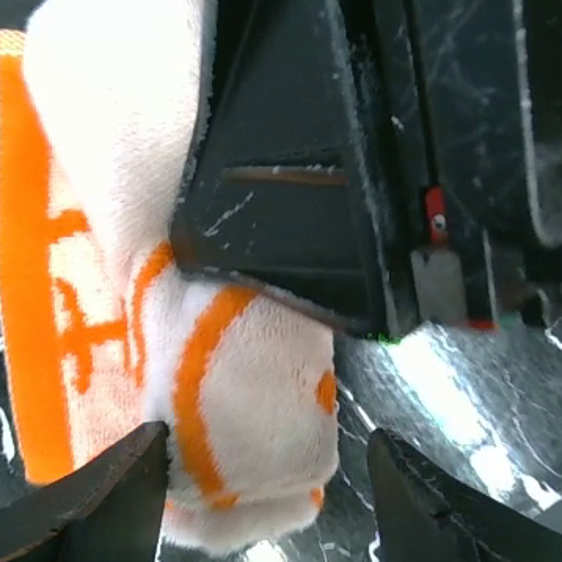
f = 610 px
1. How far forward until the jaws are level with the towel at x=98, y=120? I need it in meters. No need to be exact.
That'd be 0.04 meters.
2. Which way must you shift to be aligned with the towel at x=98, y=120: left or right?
The towel at x=98, y=120? left.
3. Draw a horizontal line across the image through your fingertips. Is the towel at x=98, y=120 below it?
No.
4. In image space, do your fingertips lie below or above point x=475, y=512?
In the image, the fingertips are above point x=475, y=512.
